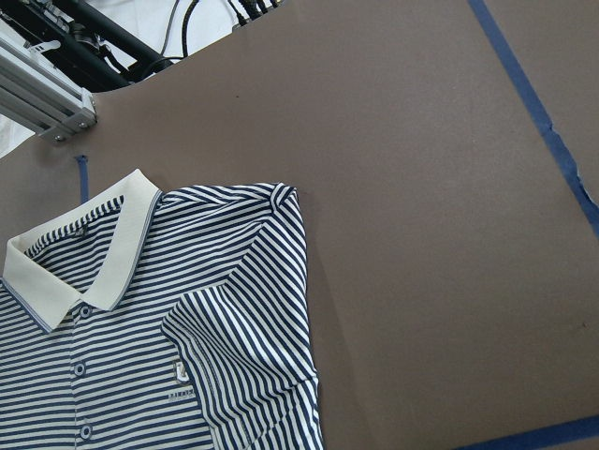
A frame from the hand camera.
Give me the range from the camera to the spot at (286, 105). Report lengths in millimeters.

Estimated at 383 millimeters.

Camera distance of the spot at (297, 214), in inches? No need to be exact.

Around 13 inches.

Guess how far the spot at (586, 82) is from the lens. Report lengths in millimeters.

Around 295 millimeters.

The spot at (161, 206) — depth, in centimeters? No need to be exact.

It's roughly 39 centimeters from the lens.

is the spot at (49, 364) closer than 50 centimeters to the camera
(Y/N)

Y.

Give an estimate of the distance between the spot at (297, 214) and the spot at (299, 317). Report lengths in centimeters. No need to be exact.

Somewhere around 8 centimeters.

